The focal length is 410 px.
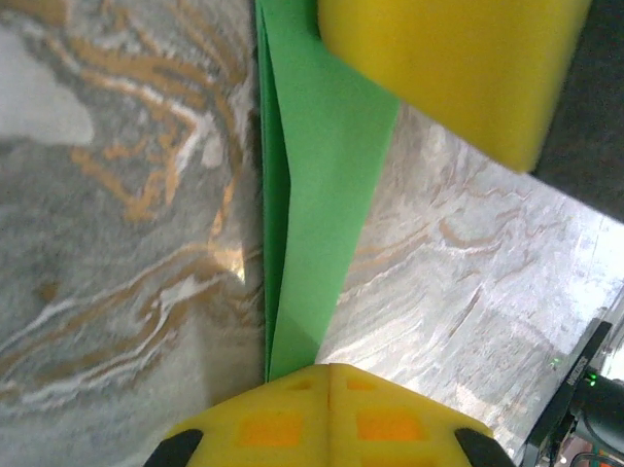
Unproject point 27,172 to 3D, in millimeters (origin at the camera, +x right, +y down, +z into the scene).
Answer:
(-32, -7, 46)

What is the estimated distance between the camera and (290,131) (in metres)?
0.068

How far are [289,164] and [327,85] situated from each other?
1.5 cm

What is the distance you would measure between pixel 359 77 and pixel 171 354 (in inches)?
2.29

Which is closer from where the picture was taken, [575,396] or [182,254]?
[182,254]

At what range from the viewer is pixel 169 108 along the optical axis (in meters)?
0.055

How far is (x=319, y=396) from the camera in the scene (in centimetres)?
7.3

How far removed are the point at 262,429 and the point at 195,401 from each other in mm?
13

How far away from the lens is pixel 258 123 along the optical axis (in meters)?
0.065

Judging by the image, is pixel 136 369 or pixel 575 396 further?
pixel 575 396

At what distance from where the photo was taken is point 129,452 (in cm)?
6.6

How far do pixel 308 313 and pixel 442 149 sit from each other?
0.056 metres

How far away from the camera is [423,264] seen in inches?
4.54

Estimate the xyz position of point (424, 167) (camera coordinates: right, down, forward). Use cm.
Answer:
(2.8, -1.7, 10.1)

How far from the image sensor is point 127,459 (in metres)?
0.066

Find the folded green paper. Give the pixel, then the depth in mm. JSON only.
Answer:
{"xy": [320, 194], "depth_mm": 77}

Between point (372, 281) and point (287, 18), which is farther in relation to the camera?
point (372, 281)

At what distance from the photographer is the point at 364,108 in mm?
77
